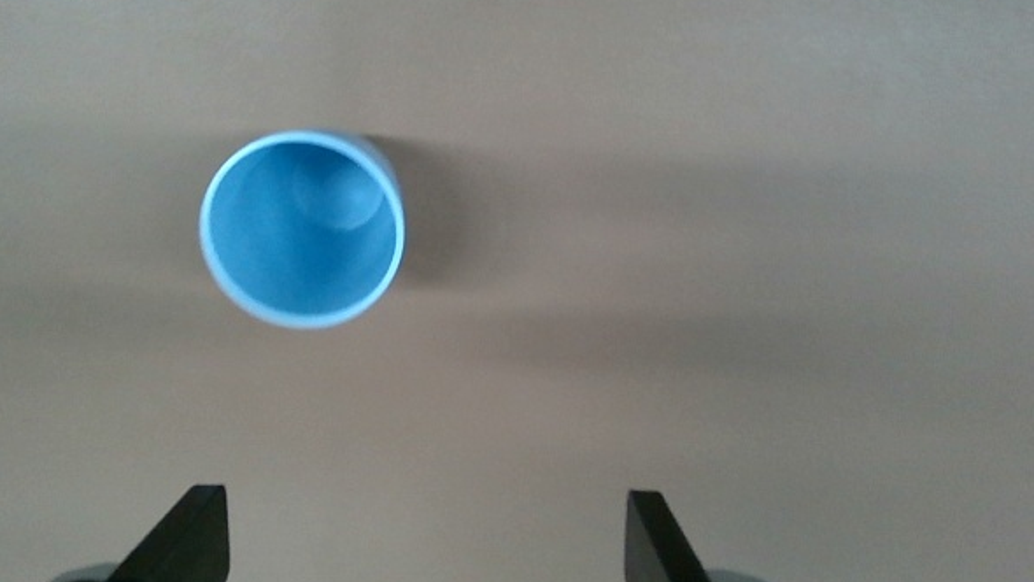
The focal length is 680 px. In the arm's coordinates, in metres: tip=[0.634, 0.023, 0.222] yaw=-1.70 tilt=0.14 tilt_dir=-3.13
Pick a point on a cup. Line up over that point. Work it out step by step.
Cup: pixel (304, 228)
Where the gripper would land: (446, 265)
Error right in the image ≈ -0.075 m
Error up in the image ≈ 0.024 m
Image right, in the arm's axes = (cos(yaw), sin(yaw)) = (cos(-1.70), sin(-1.70)) = (-0.129, -0.992)
Image up, in the arm's axes = (-sin(yaw), cos(yaw)) = (0.992, -0.129)
Move = error right · image right + error up · image up = -0.075 · (-0.129, -0.992) + 0.024 · (0.992, -0.129) = (0.033, 0.071) m
New position = tip + move = (0.634, 0.023) + (0.033, 0.071) = (0.667, 0.094) m
Length of the move = √(0.033² + 0.071²) = 0.078 m
Lined up before moving (within 0.02 m)? 0.078 ≥ 0.02, so no
